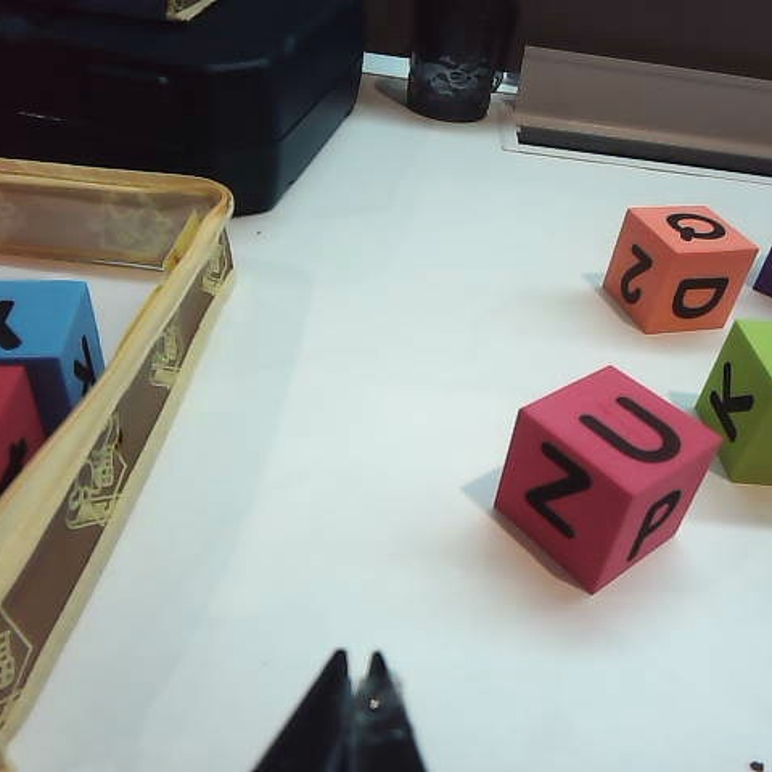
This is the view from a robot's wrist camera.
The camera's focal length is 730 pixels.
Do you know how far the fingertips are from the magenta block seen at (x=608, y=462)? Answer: 15.5 cm away.
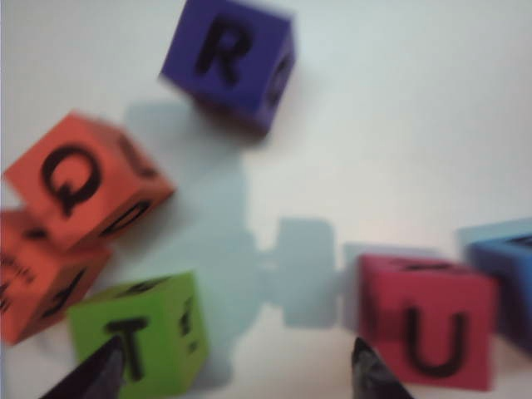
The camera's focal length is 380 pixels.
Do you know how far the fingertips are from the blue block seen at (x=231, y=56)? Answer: 12.9 cm away.
